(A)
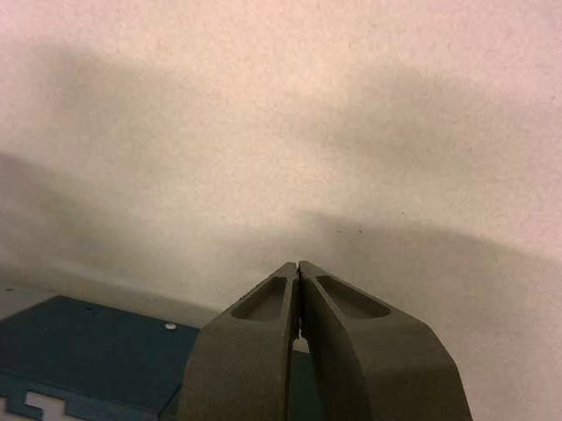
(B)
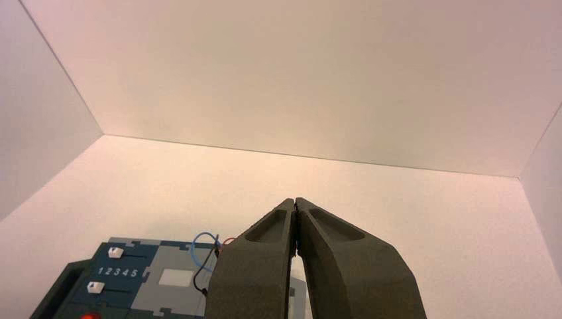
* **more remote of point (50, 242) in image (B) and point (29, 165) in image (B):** Point (29, 165) in image (B).
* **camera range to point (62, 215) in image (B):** 65.4 cm.
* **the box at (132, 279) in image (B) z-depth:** 42.6 cm.
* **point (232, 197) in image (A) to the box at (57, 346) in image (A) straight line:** 11.0 cm.
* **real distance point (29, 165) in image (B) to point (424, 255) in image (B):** 91.8 cm.
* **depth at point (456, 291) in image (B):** 43.5 cm.
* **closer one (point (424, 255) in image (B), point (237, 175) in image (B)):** Point (424, 255) in image (B).
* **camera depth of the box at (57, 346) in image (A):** 16.4 cm.
